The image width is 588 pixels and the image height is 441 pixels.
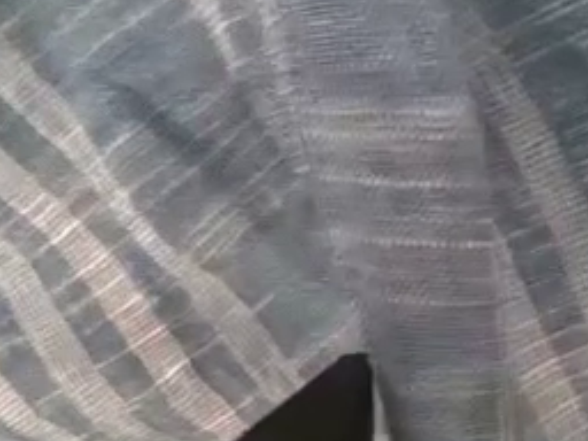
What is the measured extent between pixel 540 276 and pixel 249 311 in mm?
65

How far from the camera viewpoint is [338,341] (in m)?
0.17

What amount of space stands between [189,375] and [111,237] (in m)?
0.04

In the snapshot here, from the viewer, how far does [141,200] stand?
6.62 inches

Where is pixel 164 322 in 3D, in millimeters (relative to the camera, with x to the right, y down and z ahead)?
(-28, 23, 175)

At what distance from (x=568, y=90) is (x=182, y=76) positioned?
3.07 inches

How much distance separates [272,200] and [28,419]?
0.268ft

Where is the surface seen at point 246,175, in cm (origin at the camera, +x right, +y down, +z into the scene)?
(-0.9, -0.9, 16.3)

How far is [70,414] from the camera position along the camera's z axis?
0.19m

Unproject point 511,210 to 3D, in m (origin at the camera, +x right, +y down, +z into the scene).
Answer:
(0.045, -0.002, 0.152)

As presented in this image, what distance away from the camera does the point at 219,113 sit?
0.16 m

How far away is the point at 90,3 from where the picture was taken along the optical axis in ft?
0.52

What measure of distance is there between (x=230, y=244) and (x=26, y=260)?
4.7 centimetres

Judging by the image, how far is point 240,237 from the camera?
16.8 centimetres

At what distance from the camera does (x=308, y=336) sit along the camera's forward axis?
0.17 metres

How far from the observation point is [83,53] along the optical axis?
0.16 metres

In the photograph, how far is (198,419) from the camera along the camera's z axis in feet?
0.59
